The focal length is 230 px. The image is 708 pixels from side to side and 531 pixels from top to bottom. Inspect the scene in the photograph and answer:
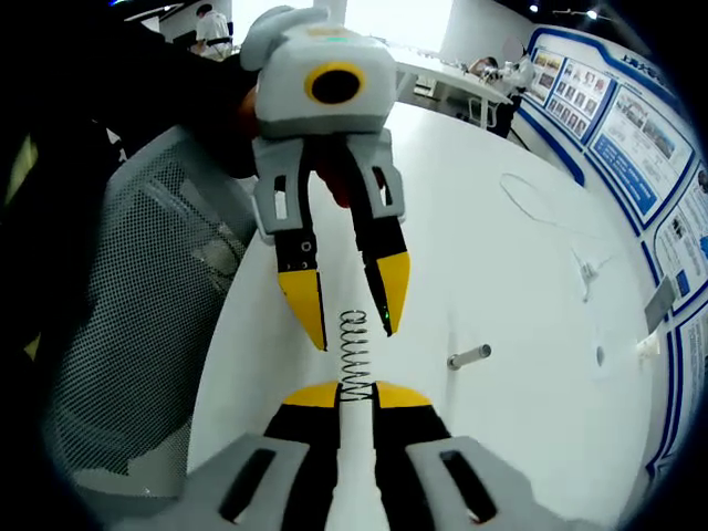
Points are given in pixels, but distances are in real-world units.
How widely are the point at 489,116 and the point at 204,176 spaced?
2.440 metres

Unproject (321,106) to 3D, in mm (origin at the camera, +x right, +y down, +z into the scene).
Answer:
(-18, -84, 95)

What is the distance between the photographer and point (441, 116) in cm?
54.5

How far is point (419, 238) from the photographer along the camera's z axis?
287 millimetres

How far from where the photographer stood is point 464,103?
170.9 centimetres

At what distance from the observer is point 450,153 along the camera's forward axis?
42.1 cm

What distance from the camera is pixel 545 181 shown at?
0.467 m

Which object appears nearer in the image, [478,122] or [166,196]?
[166,196]

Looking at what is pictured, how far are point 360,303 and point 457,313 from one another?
110mm

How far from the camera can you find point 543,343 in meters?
0.231

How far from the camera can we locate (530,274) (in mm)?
284

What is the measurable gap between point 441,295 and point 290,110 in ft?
0.752

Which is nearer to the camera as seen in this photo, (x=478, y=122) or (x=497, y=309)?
(x=497, y=309)

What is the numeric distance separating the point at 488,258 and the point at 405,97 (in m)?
2.215

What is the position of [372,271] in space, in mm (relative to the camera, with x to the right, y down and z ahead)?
(8, -1, 136)

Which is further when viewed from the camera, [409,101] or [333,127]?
[409,101]

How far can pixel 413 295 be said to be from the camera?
0.245 meters
